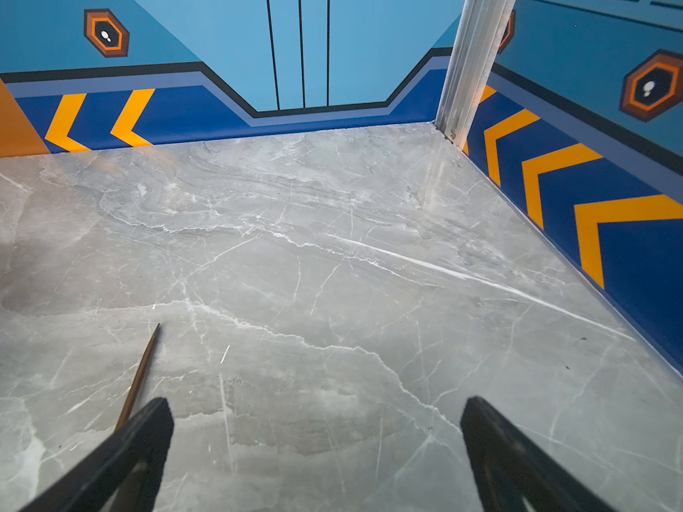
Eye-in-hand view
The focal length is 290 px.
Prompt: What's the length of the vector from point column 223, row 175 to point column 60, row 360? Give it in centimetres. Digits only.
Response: 21.7

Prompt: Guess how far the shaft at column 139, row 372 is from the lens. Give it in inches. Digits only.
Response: 6.9

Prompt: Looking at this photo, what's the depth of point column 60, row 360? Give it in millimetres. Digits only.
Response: 178

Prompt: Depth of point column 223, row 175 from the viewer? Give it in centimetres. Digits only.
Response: 32.4

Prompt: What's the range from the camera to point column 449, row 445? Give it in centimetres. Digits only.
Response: 16.5

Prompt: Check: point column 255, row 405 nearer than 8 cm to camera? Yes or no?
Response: no

